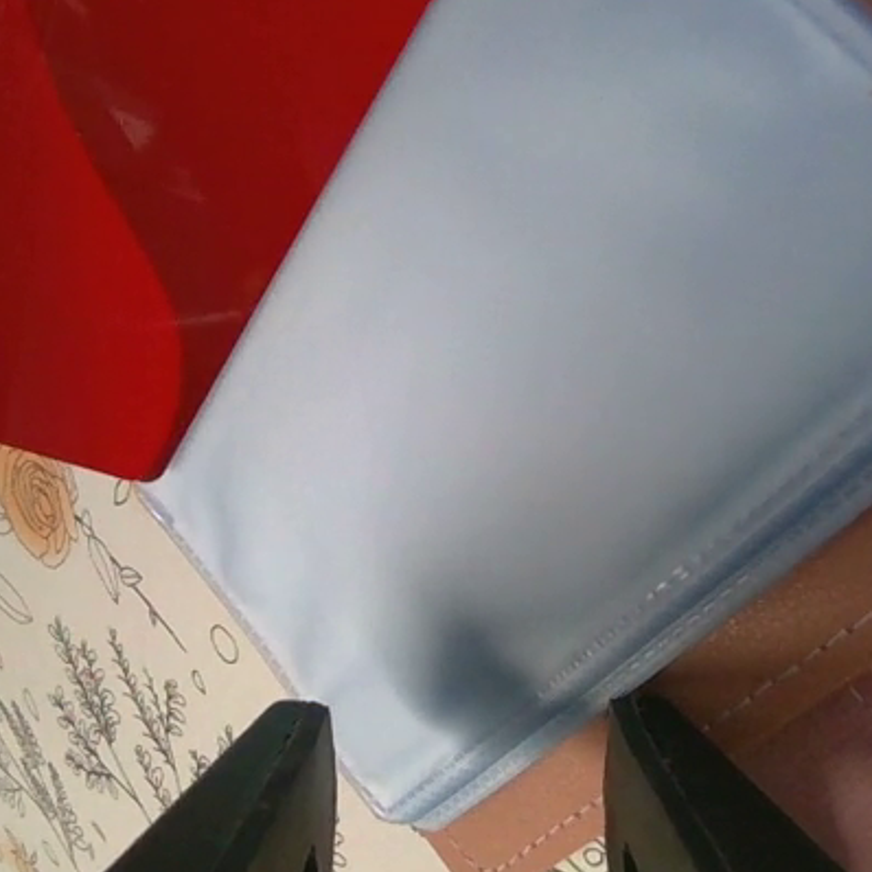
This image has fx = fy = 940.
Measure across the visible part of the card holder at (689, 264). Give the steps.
Actual span ≈ 5.6 cm
Opposite edges: (390, 82), (787, 572)
Span in the image = √((787 - 390)² + (572 - 82)²) = 631 px
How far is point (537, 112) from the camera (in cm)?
8.0
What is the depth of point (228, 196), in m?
0.098
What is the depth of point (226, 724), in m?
0.148
